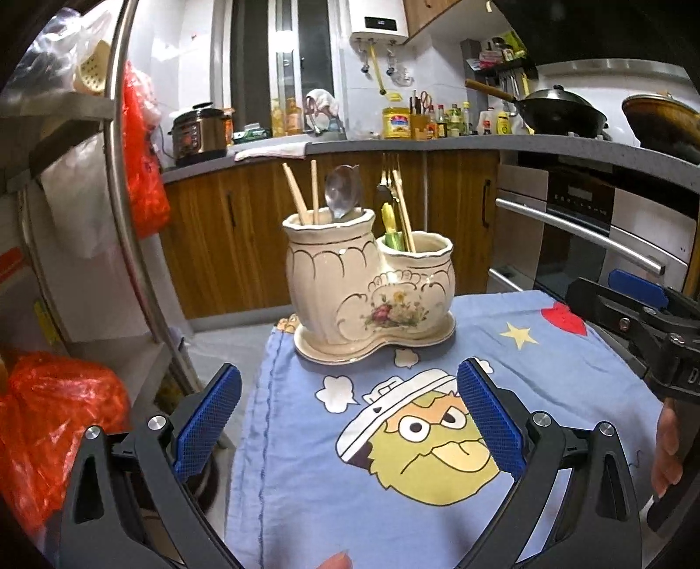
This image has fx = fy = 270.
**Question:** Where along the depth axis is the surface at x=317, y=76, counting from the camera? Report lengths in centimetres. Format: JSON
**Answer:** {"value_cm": 136.1}

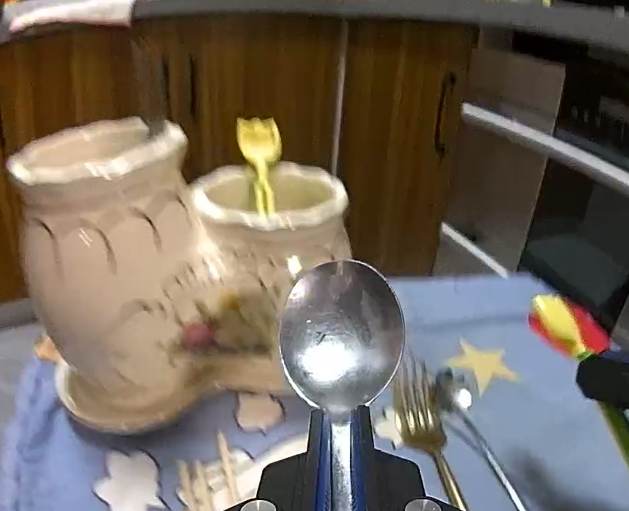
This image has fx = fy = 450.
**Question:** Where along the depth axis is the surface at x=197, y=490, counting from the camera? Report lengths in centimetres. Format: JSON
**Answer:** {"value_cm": 20.0}

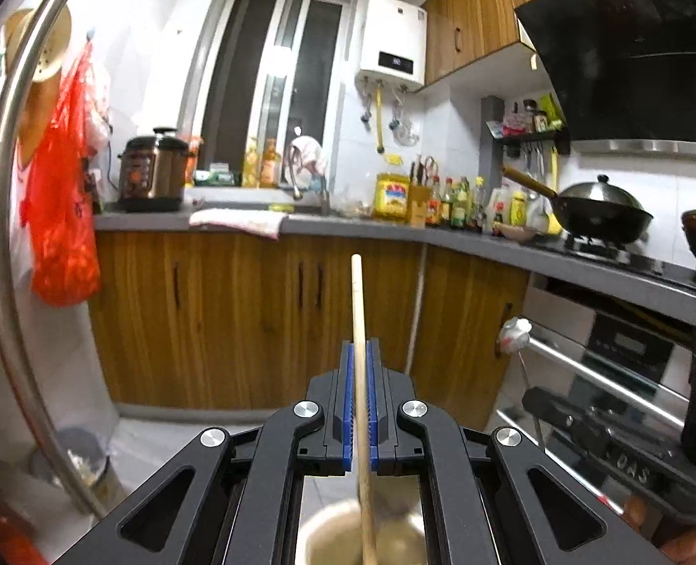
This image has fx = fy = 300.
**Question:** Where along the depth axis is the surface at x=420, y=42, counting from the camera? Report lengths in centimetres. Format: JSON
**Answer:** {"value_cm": 121.2}

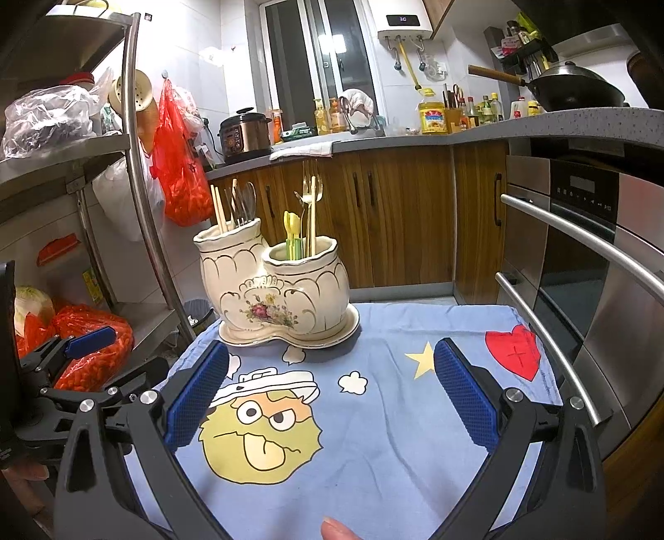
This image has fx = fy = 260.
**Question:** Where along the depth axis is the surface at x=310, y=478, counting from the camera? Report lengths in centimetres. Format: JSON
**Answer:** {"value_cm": 14.9}

